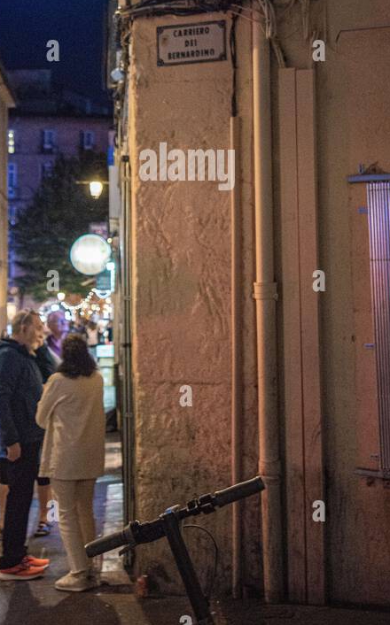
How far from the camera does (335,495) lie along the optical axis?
22.4ft

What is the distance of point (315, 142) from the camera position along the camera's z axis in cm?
677

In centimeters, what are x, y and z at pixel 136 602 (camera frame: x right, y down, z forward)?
(-39, 193, 698)

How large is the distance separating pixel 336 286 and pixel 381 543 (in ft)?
5.55

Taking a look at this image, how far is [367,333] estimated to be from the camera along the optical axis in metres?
6.76

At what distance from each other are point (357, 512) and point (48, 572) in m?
2.56

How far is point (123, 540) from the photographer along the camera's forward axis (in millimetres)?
3966

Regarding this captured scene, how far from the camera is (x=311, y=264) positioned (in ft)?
22.3

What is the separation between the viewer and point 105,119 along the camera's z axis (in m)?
71.5

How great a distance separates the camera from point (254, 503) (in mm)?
6914

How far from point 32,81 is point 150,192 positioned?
73.0 metres

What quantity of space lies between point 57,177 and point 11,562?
2176 inches

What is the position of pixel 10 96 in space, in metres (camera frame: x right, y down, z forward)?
(-10.00, -11.65, 53.63)

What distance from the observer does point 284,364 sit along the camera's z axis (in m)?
6.83

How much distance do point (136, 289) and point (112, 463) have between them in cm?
646

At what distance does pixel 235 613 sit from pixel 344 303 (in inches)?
83.1

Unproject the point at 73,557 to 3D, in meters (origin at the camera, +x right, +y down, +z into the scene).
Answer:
(-0.87, 1.73, 7.37)

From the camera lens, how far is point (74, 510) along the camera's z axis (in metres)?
7.52
